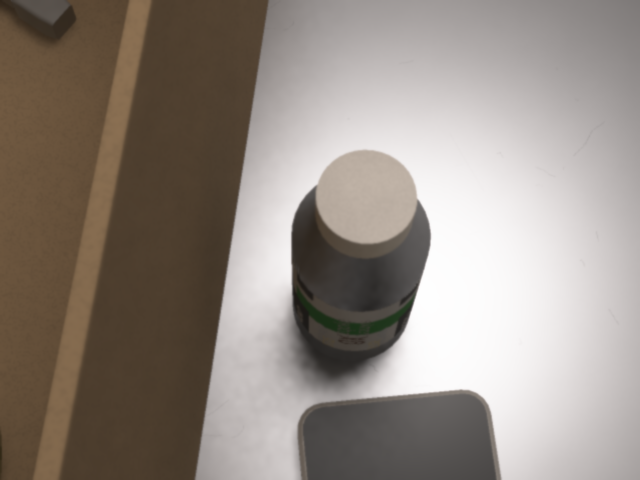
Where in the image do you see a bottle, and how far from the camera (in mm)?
[358,255], 349 mm

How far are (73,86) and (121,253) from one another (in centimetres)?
25.1

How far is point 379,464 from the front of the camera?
1.366 ft

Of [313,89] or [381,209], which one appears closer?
[381,209]

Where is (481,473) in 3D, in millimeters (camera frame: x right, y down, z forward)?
(57, 83, 416)

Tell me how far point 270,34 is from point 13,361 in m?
0.168

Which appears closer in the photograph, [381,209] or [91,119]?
[381,209]

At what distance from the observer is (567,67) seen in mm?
482

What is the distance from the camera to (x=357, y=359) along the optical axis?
17.17 inches

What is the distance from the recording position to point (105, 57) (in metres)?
0.477

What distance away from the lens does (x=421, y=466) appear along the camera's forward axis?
0.416 meters

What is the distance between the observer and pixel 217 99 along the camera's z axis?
360 mm

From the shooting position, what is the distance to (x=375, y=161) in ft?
1.143

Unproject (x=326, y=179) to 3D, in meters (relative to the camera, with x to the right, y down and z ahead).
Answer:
(0.002, -0.018, 0.346)

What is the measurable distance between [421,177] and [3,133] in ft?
0.548

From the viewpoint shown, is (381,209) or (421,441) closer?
(381,209)

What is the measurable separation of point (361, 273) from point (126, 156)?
140 mm

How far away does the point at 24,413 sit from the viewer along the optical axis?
1.397 feet
